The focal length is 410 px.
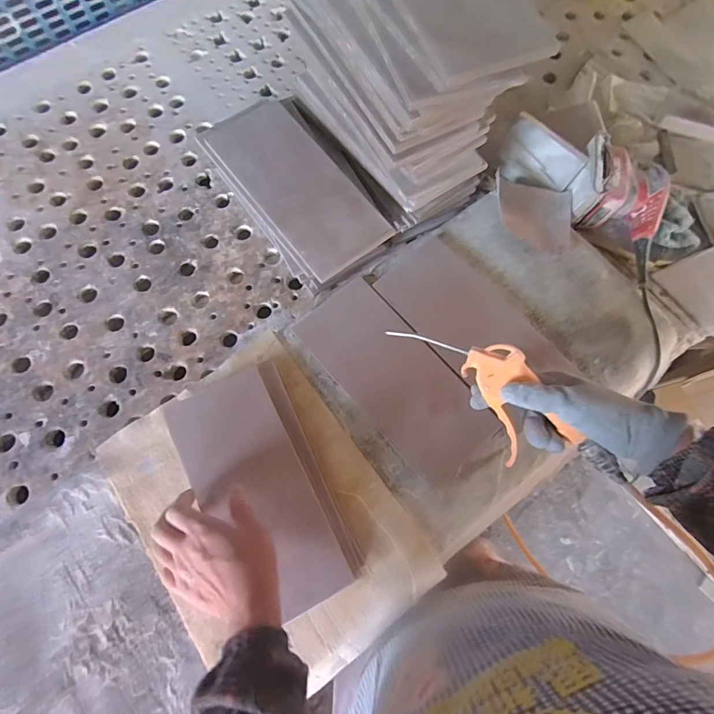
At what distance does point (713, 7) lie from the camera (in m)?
0.825

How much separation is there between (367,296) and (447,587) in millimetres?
417

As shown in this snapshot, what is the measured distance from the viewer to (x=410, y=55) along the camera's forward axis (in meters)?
0.405

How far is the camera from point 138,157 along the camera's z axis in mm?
691

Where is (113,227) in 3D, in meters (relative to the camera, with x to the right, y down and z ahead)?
(-0.389, -0.206, 0.652)

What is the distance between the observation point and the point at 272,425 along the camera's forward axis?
19.67 inches

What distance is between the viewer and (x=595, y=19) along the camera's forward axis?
2.719 ft

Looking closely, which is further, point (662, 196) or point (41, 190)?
point (41, 190)

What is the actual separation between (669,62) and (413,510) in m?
0.972

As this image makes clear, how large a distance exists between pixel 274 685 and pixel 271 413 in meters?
0.269

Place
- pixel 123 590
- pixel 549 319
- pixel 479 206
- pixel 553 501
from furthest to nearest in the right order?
pixel 553 501, pixel 479 206, pixel 549 319, pixel 123 590

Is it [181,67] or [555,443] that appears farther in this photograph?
[181,67]

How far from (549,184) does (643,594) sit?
1.180m

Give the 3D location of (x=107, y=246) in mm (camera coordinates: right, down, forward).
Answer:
(-393, -173, 643)

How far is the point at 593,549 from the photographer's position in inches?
47.30

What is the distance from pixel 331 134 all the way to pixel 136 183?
1.100 feet

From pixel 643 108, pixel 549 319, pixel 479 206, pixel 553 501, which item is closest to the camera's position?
pixel 549 319

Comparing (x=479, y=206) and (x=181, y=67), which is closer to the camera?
(x=479, y=206)

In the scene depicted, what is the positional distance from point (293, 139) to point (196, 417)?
1.358 ft

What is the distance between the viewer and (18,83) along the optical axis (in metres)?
0.732

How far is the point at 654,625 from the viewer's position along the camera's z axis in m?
1.144

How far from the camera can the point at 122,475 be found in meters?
0.503

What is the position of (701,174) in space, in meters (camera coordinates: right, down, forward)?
(0.573, -0.303, 0.680)
